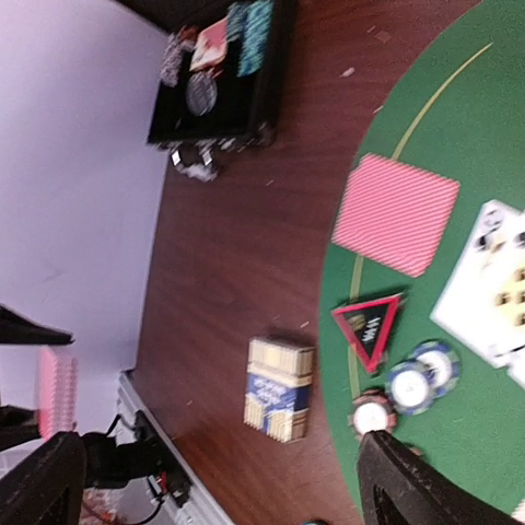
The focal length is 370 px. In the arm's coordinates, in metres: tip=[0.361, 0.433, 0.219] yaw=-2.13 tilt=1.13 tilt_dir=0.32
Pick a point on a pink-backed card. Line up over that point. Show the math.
Pink-backed card: at (396, 210)
Spot straight below the gripper: (479, 372)
Error right in the picture ≈ -0.052 m
Error up in the picture ≈ 0.121 m
Picture right, in the arm's axes = (cos(yaw), sin(yaw)) = (cos(-2.13), sin(-2.13)) = (-0.531, -0.848)
Picture up, in the arm's axes = (-sin(yaw), cos(yaw)) = (0.848, -0.531)
Move = error right × picture right + error up × picture up = -0.052 × (-0.531, -0.848) + 0.121 × (0.848, -0.531) = (0.130, -0.020) m
Target = tip + move = (0.361, 0.433) + (0.130, -0.020) = (0.491, 0.413) m
Distance to move = √(0.130² + (-0.020)²) = 0.132 m
Lined up before moving (within 0.02 m)? 0.132 ≥ 0.02, so no
